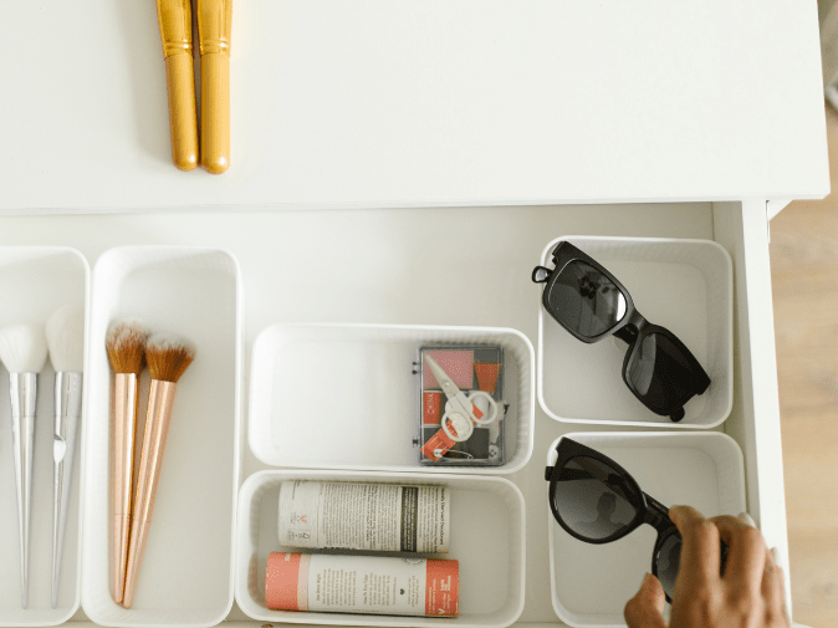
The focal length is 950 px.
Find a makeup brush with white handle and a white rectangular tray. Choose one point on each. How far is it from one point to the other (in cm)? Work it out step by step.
Makeup brush with white handle: pixel (65, 419), depth ≈ 59.9 cm
White rectangular tray: pixel (189, 444), depth ≈ 61.1 cm
Gap in the image plane ≈ 7.9 cm
Depth gap = 61.1 - 59.9 = 1.2 cm
Total distance = √(gap in the image plane² + depth gap²) = √(7.9² + 1.2²) = 8.0 cm
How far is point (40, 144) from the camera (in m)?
0.542
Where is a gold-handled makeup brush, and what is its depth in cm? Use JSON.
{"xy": [124, 437], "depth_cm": 59.1}
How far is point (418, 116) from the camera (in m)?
0.532
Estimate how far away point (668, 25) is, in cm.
52.9
